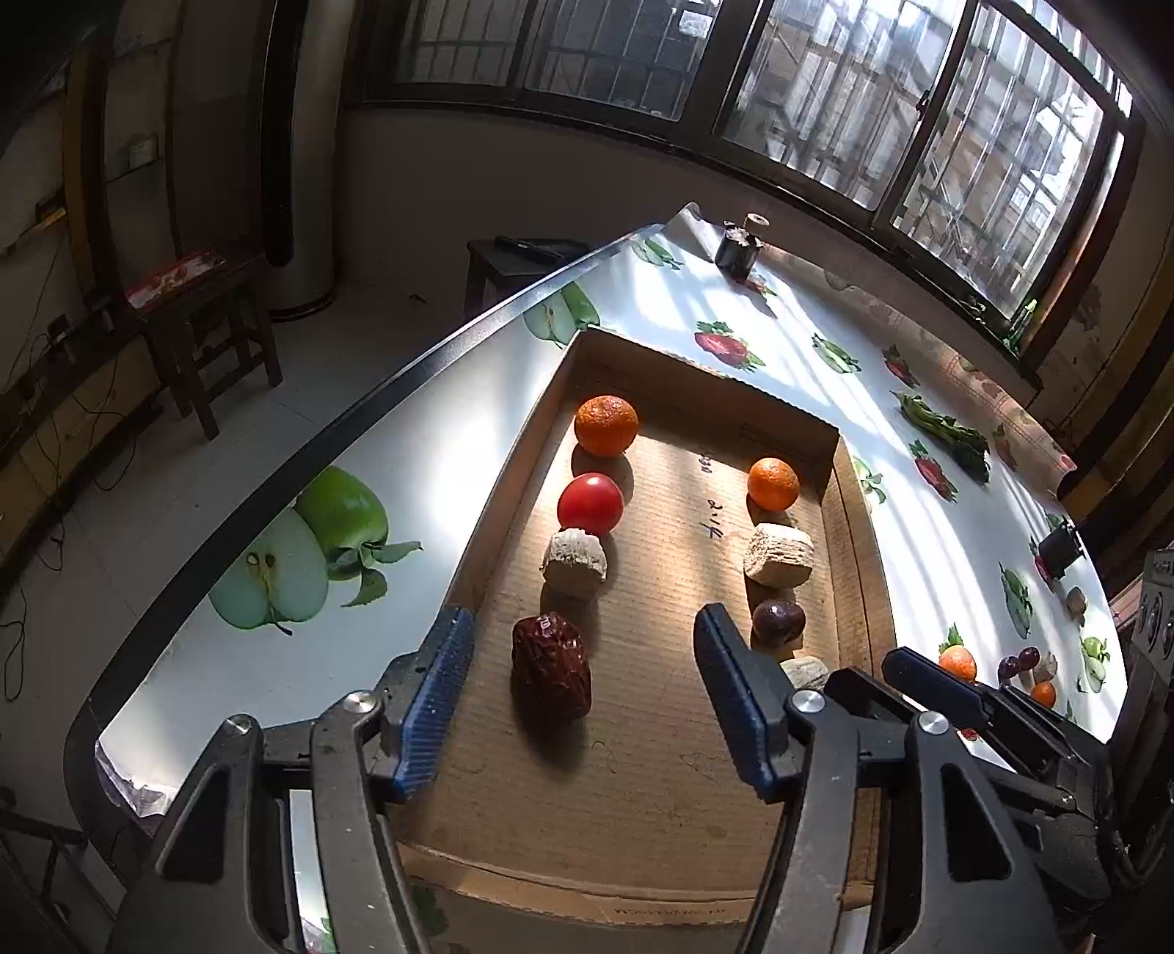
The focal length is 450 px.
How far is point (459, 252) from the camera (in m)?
1.44
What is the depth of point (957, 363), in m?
0.52
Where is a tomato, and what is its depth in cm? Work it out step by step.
Location: (589, 505)
Opposite edges: (560, 496), (622, 510)
Size in the image = sqrt((622 - 560)**2 + (510 - 496)**2) = 64 px
True size ~ 3.0 cm
Depth = focal length * true size / size in the image = 450 * 3.0 / 64 = 21.1 cm
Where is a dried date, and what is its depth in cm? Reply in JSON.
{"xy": [551, 666], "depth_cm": 15.7}
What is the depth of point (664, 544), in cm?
23.0
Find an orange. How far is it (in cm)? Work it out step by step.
Location: (606, 426)
Opposite edges: (574, 425), (638, 425)
Size in the image = 638 - 574 = 64 px
True size ~ 3.5 cm
Depth = focal length * true size / size in the image = 450 * 3.5 / 64 = 24.6 cm
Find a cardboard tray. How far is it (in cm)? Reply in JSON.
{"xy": [855, 580], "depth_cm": 22.7}
